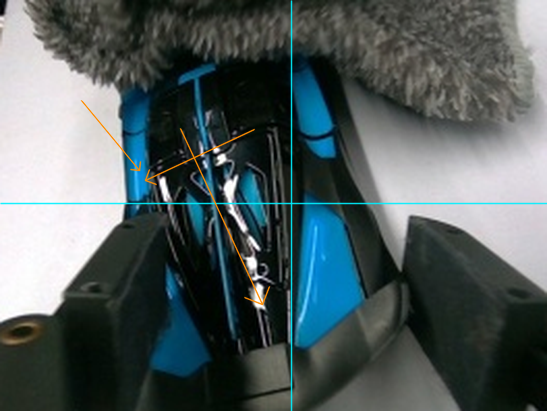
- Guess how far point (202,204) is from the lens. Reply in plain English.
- The camera is 0.096 m from point (202,204).
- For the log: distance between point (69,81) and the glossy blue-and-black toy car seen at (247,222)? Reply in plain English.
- My estimate is 0.150 m.
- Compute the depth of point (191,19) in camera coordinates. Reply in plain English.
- The camera is 0.123 m from point (191,19).
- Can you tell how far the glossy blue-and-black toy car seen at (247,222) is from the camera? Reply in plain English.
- Looks like 0.092 m.
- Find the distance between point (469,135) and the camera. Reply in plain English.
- The depth is 0.131 m.
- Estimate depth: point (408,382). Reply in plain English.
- It's about 0.106 m away.
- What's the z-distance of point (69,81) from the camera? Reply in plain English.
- It's roughly 0.199 m from the lens.
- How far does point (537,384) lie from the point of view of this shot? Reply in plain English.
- 0.066 m from the camera.
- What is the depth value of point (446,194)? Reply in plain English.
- Point (446,194) sits about 0.125 m away.
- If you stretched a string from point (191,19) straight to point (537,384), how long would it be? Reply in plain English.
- Estimated: 0.112 m.
